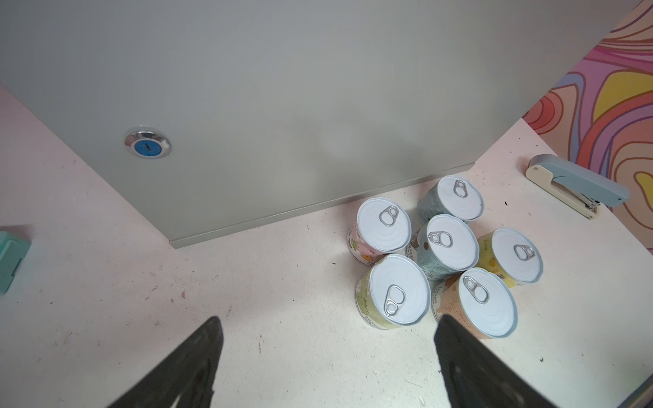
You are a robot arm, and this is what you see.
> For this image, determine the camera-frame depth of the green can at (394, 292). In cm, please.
26.1
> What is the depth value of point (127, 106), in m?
0.144
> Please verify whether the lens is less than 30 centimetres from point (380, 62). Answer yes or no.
yes
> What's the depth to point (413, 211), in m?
0.396
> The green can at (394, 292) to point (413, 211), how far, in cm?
17.3
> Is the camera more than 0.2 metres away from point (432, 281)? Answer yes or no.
yes
